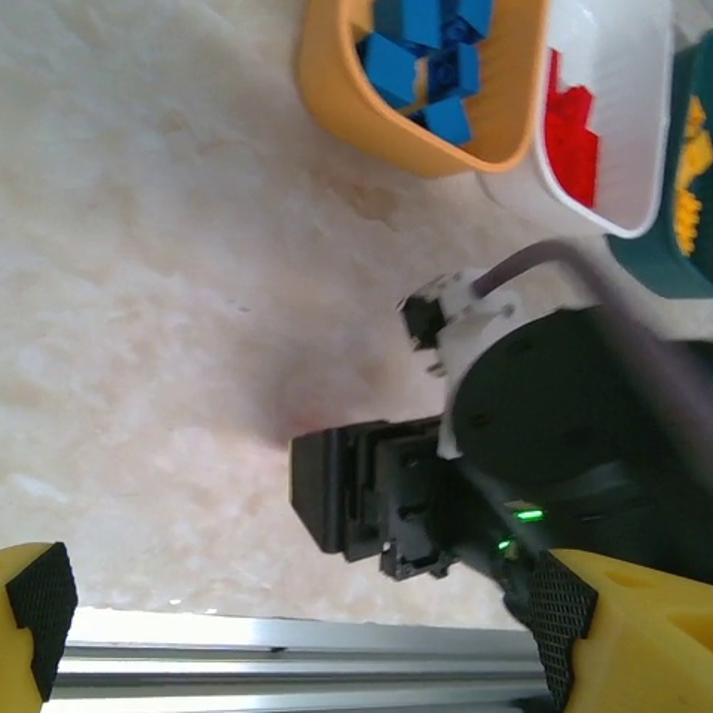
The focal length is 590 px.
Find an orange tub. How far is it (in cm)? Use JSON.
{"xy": [342, 100], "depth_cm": 33.2}
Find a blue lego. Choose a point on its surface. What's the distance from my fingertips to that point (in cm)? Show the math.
Where the fingertips would meet: at (302, 574), depth ≈ 9.4 cm
Blue lego: at (388, 63), depth ≈ 36.0 cm
Ahead = object depth - fingertip depth = 36.0 - 9.4 = 26.6 cm
Right of the fingertips ≈ 5.6 cm
Down from the fingertips ≈ -21.9 cm
Total distance = √(ahead² + right² + down²) = √(26.6² + 5.6² + (-21.9)²) = 34.9 cm
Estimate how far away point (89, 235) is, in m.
0.298
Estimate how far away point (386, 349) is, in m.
0.403
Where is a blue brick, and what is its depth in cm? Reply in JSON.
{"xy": [444, 118], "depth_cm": 38.7}
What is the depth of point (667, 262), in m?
0.514
